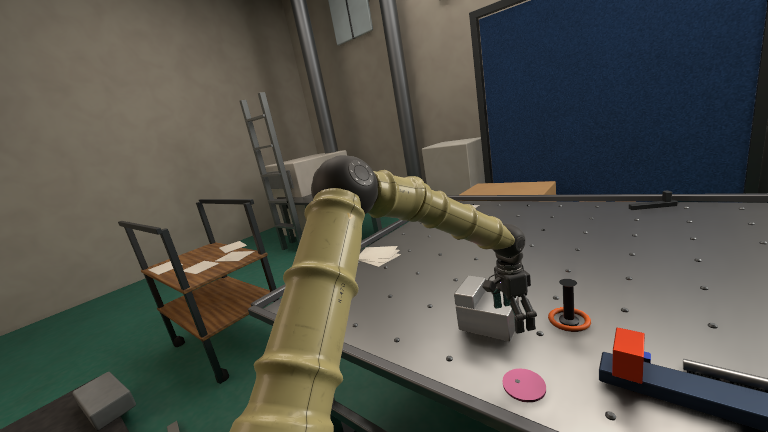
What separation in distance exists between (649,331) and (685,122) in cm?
311.3

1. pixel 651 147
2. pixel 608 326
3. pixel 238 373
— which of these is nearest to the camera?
pixel 608 326

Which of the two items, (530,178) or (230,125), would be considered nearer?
(530,178)

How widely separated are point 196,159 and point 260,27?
2.972 m

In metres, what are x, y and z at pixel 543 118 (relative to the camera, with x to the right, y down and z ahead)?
(1.854, -1.133, 3.729)

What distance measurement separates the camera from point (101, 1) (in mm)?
4518

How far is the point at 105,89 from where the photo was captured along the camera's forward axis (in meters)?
4.584

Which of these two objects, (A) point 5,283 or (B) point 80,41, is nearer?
(A) point 5,283

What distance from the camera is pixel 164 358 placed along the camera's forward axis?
9.292ft

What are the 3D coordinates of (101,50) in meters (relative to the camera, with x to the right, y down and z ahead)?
(-3.994, -2.340, 4.536)

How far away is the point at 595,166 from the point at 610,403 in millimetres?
3458

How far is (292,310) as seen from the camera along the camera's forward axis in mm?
389

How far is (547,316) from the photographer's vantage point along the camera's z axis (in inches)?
44.76

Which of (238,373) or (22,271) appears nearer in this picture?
(238,373)

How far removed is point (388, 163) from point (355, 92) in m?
1.518

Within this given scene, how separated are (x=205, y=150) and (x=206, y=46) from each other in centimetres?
180.4

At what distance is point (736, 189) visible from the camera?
9.667ft

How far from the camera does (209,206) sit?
572.2cm

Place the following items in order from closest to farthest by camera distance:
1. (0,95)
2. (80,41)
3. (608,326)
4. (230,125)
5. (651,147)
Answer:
(608,326), (651,147), (0,95), (80,41), (230,125)

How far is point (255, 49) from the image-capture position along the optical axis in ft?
20.583

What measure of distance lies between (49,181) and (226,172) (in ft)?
7.536

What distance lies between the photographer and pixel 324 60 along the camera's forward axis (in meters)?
6.475

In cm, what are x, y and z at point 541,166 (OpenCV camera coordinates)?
(191.8, -60.3, 390.8)
